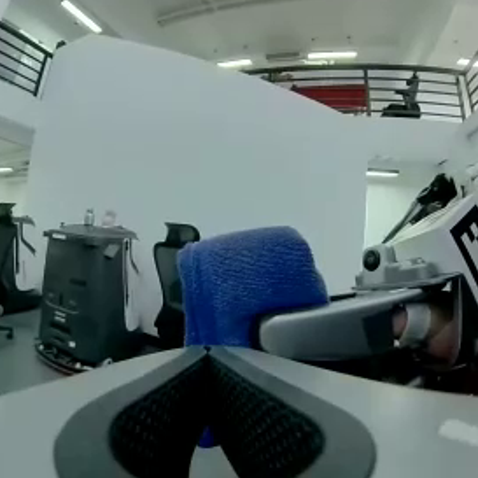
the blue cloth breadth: 6.0 cm.
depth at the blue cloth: 14.4 cm.
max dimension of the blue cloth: 8.5 cm.
